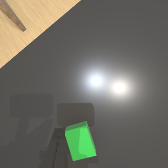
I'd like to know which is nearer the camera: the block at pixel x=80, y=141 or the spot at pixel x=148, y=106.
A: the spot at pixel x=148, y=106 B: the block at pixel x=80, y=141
B
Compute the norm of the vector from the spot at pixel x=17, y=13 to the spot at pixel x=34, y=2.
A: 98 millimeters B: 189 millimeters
B
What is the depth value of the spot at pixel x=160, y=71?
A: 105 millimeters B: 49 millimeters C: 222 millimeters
C
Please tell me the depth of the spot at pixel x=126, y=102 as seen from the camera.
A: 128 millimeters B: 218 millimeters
B
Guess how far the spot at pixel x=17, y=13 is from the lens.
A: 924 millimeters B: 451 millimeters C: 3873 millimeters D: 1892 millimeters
A
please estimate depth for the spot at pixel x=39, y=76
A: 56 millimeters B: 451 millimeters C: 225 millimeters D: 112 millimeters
C
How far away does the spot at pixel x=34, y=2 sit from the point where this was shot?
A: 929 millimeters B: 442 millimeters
A
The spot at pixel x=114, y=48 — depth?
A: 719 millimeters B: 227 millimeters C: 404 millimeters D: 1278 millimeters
B
